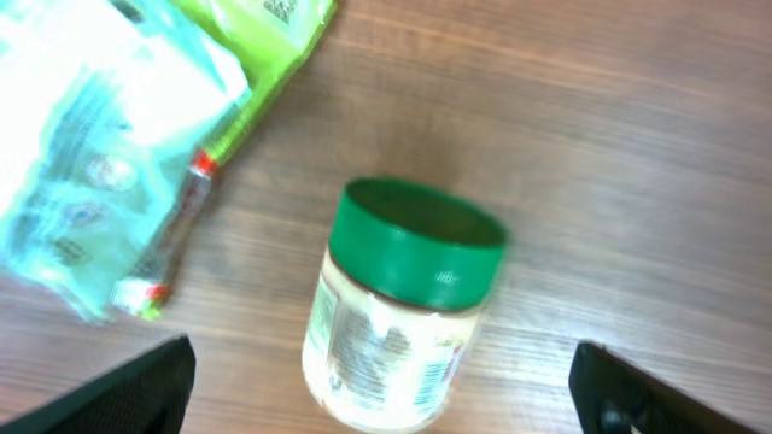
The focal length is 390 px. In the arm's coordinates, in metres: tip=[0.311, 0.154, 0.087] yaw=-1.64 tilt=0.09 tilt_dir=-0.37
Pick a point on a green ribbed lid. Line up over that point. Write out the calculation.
Green ribbed lid: at (416, 245)
Spot straight below the gripper: (379, 292)
Offset right in the image ≈ 0.011 m
Offset up in the image ≈ 0.015 m
Image right, in the arm's axes = (cos(yaw), sin(yaw)) = (cos(-1.64), sin(-1.64)) = (-0.069, -0.998)
Image up, in the arm's axes = (-sin(yaw), cos(yaw)) = (0.998, -0.069)
Move = offset right × image right + offset up × image up = 0.011 × (-0.069, -0.998) + 0.015 × (0.998, -0.069) = (0.014, -0.012) m
Target = tip + move = (0.311, 0.154) + (0.014, -0.012) = (0.325, 0.142) m
Length of the move = √(0.014² + (-0.012)²) = 0.018 m
Lined up already (within 0.02 m)? 0.018 < 0.02, so yes
